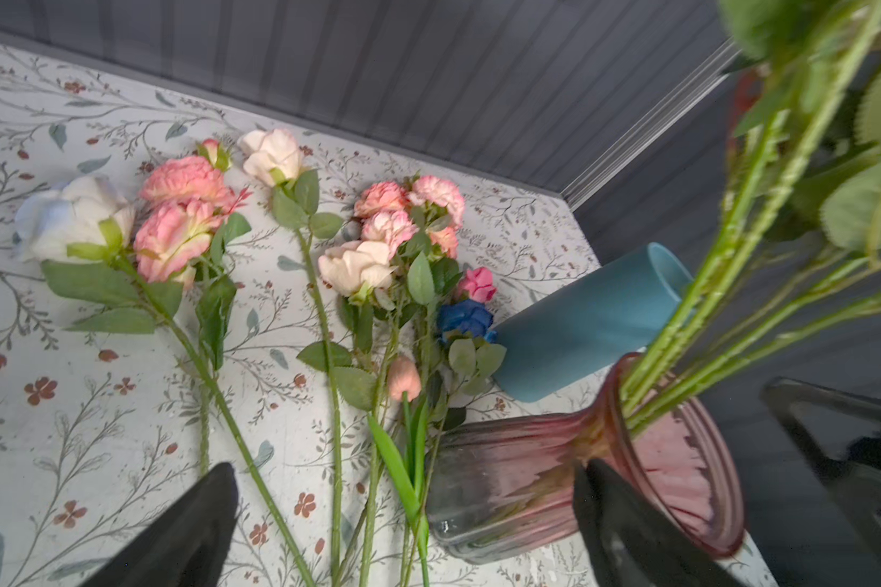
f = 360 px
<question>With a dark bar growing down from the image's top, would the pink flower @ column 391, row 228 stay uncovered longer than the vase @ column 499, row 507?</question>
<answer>No</answer>
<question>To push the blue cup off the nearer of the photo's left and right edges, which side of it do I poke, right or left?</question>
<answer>Left</answer>
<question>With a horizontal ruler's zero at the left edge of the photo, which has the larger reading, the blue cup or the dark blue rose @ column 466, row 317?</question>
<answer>The blue cup</answer>
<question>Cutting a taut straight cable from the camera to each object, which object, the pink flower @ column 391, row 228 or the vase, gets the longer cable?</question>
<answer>The pink flower</answer>
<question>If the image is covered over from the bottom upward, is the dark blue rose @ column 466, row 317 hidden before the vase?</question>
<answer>No</answer>
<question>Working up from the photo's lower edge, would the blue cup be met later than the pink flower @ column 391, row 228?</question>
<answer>No</answer>
